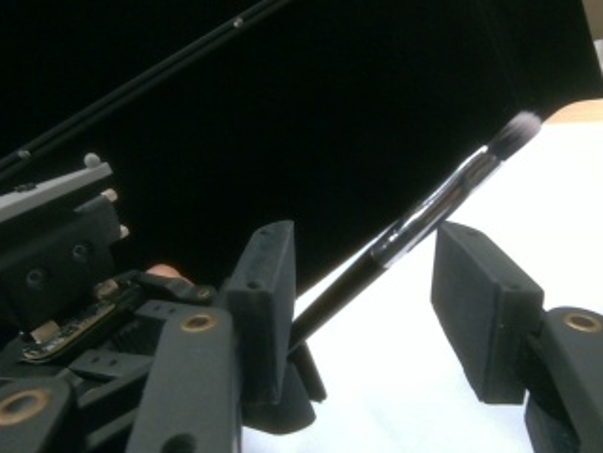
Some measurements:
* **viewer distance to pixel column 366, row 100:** 1145 mm.
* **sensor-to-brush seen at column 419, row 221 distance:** 77 mm.
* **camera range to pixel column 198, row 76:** 992 mm.
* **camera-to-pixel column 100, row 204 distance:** 174 mm.
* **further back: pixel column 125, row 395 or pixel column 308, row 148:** Pixel column 308, row 148.
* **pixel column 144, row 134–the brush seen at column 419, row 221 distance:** 992 mm.
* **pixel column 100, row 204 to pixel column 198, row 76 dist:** 904 mm.
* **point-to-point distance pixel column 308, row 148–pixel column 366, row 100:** 222 mm.
